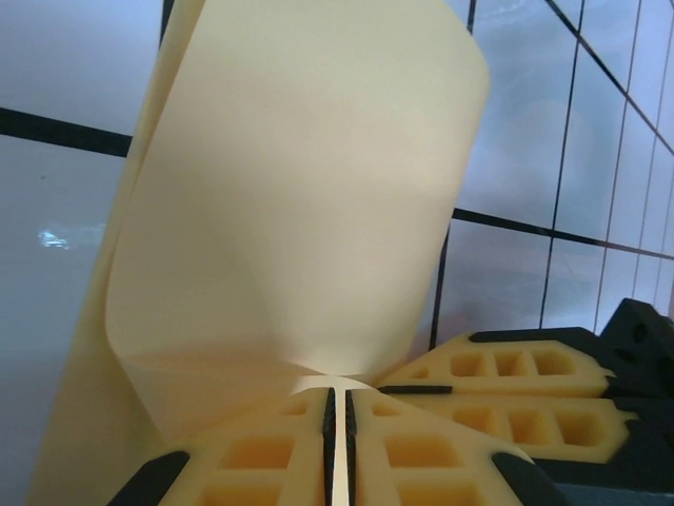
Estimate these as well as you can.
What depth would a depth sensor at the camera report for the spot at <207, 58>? About 8.2 centimetres.
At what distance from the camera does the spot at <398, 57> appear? About 12.0 centimetres.
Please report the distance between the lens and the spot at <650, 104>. About 32.1 centimetres.
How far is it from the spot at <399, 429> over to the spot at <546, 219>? About 17.1 centimetres.
